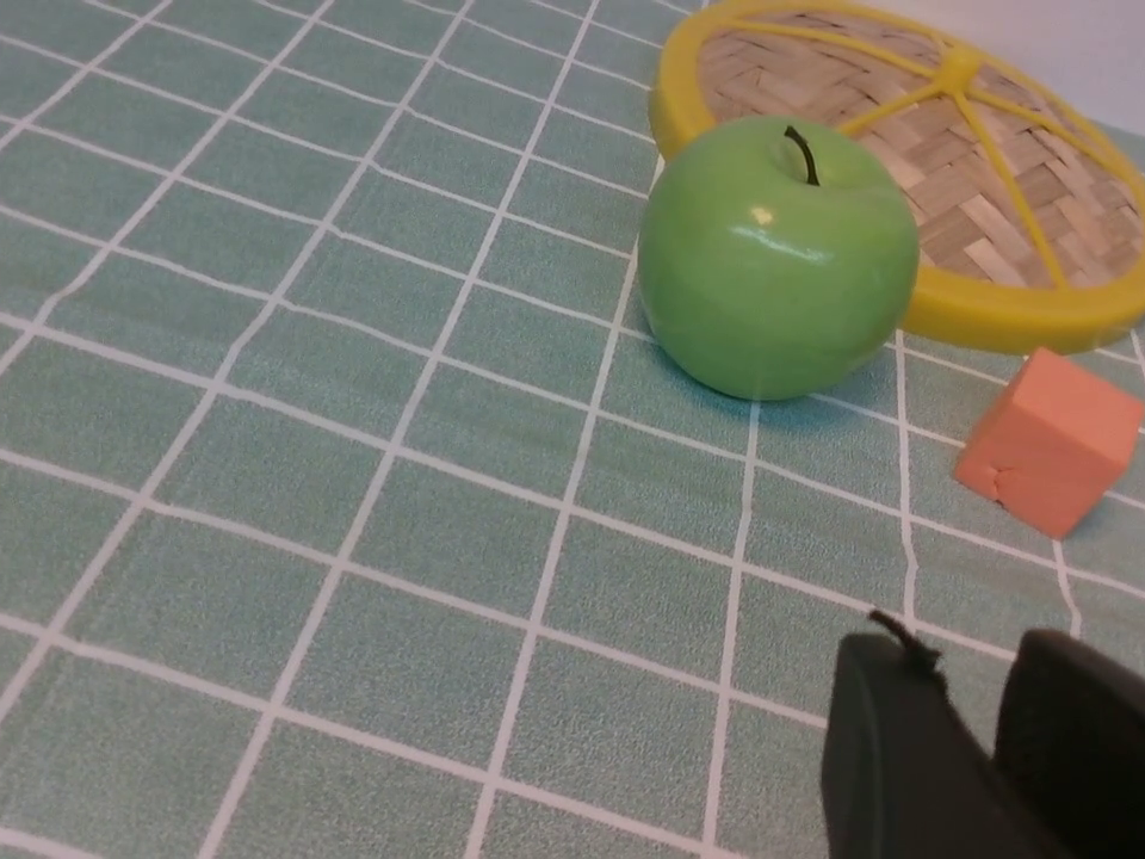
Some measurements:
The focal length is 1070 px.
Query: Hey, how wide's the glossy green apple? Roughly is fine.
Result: 78 millimetres
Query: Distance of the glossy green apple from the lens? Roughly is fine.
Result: 284 millimetres
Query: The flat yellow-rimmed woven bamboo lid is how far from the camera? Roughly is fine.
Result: 404 millimetres
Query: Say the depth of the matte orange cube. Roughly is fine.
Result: 306 millimetres
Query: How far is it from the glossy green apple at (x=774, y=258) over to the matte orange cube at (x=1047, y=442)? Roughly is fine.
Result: 97 millimetres
